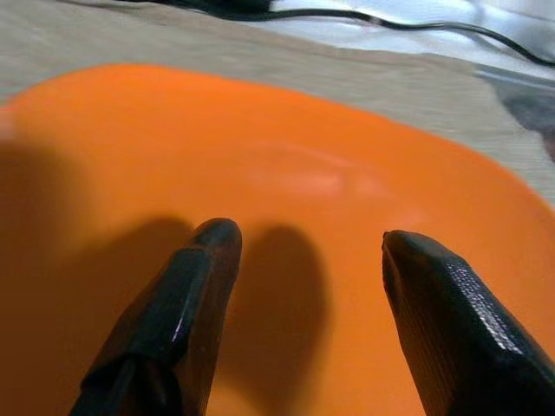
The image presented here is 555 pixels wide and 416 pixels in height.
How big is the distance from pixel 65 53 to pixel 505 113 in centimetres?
30.3

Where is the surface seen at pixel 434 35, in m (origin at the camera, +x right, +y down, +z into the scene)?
(0.170, -0.186, 0.381)

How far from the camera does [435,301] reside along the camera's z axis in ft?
0.23

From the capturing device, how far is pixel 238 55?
0.24 metres

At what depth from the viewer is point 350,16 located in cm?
34.6

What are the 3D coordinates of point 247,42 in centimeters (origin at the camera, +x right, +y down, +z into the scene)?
(-2.3, -12.1, 25.8)

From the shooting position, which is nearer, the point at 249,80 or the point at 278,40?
the point at 249,80

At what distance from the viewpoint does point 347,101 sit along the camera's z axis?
0.23m

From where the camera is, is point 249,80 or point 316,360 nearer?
point 316,360

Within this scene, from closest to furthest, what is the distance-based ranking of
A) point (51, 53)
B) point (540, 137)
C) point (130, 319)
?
point (130, 319) < point (51, 53) < point (540, 137)

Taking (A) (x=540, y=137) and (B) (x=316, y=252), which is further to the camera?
(A) (x=540, y=137)

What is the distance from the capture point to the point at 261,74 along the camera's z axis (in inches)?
9.00

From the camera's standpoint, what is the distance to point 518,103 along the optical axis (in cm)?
33.6

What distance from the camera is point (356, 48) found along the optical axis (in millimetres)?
315

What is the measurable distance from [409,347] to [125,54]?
0.666 ft

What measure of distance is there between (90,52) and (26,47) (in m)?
0.03

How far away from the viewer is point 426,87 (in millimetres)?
275

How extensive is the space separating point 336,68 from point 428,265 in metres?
0.22

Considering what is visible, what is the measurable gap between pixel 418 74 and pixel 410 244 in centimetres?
24.9

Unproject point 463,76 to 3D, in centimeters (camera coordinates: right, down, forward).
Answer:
(15.9, -11.1, 29.9)

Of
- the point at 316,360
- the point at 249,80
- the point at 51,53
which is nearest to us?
the point at 316,360

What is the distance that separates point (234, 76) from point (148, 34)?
0.202 ft

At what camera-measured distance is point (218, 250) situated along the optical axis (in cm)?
7.9
